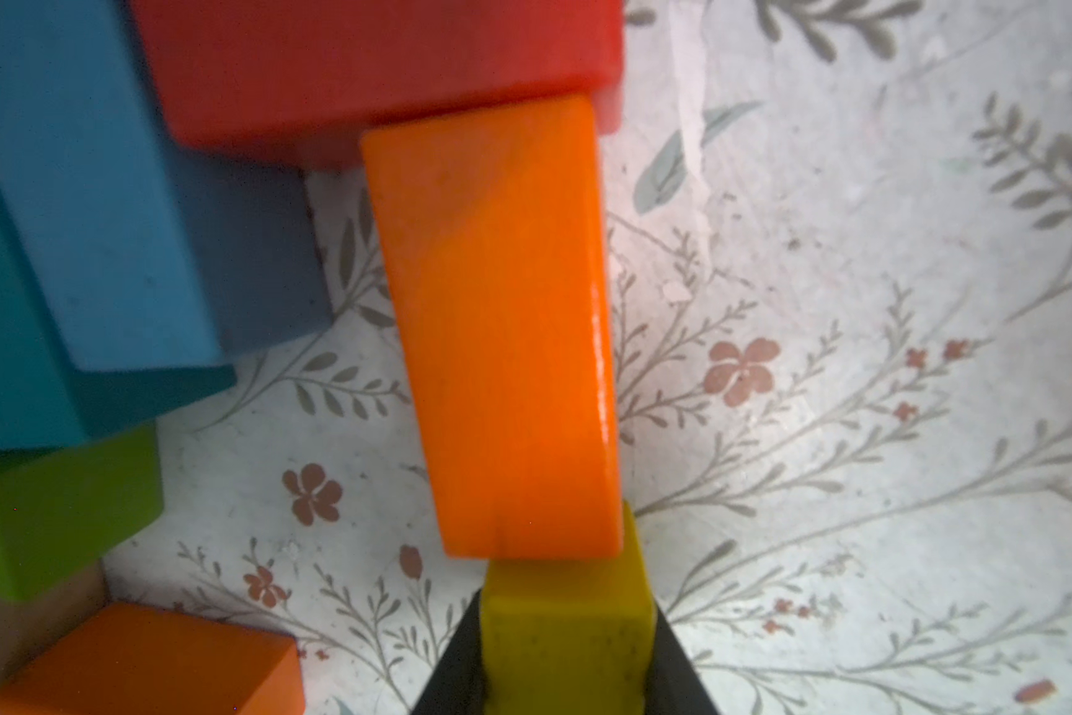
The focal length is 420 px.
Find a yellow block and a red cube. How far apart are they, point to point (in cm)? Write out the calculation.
Yellow block: at (553, 640), depth ≈ 6.9 cm
Red cube: at (276, 76), depth ≈ 5.0 cm
Difference in the image plane ≈ 8.2 cm
Depth difference = 6.9 - 5.0 = 1.9 cm
Total distance = √(difference in the image plane² + depth difference²) = √(8.2² + 1.9²) = 8.4 cm
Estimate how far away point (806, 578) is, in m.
0.091
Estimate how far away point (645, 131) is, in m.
0.071
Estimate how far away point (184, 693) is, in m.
0.104
